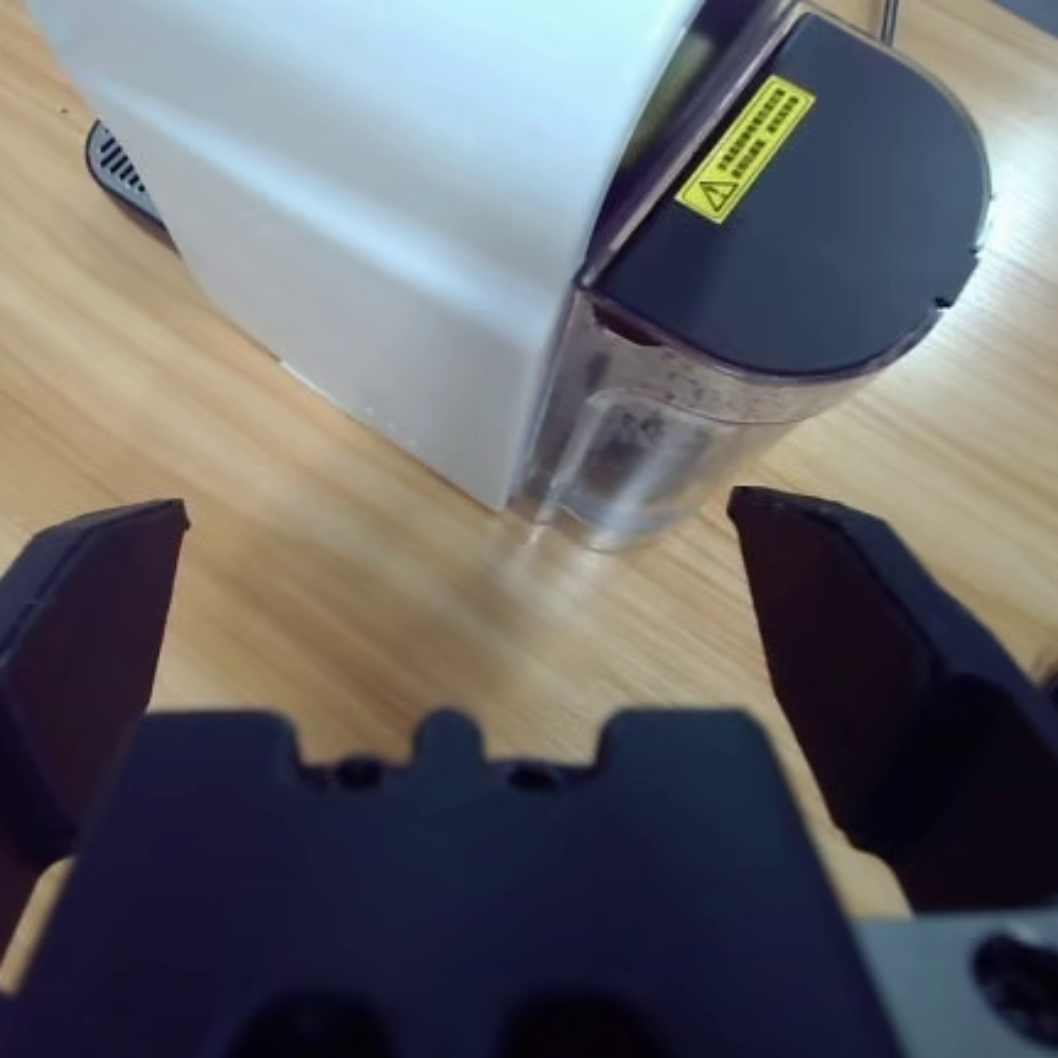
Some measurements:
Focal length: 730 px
Query: If the robot turns its camera a little to the right, does the dark lid move toward the middle of the view?
Result: yes
Query: If every pixel's y were replaced by height minus y, which side would the dark lid land on, right or left?
Result: right
